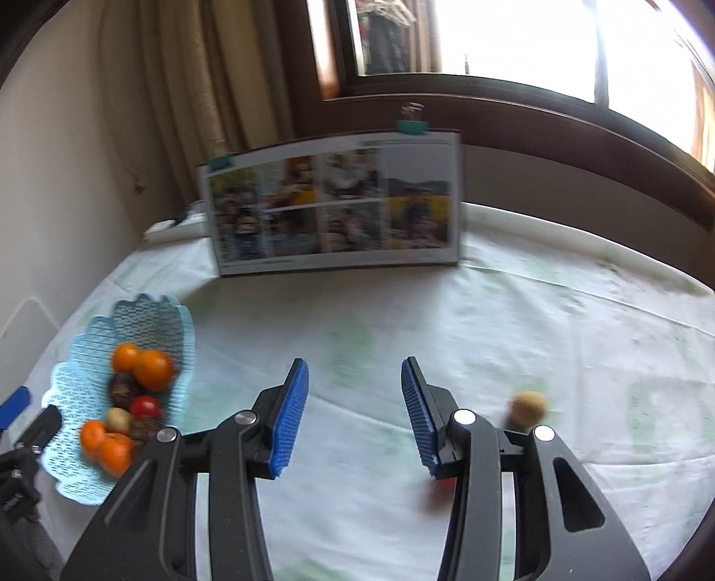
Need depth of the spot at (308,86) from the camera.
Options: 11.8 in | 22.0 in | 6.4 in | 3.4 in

22.0 in

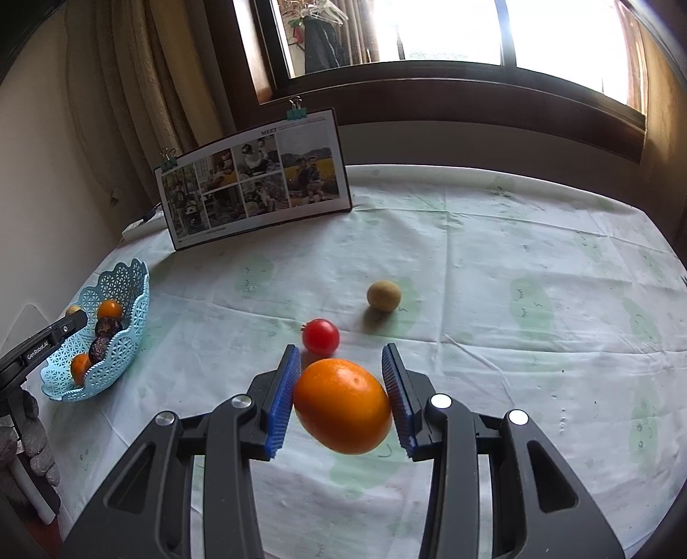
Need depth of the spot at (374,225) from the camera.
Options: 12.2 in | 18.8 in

12.2 in

